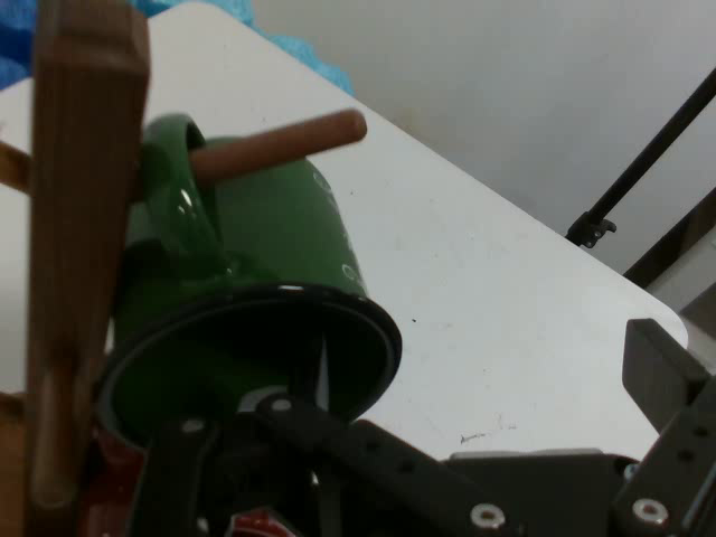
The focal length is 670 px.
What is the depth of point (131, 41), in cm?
13.6
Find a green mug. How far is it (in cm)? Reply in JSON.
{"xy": [242, 304], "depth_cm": 16.6}
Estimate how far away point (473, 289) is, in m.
0.571
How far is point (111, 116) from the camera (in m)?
0.141
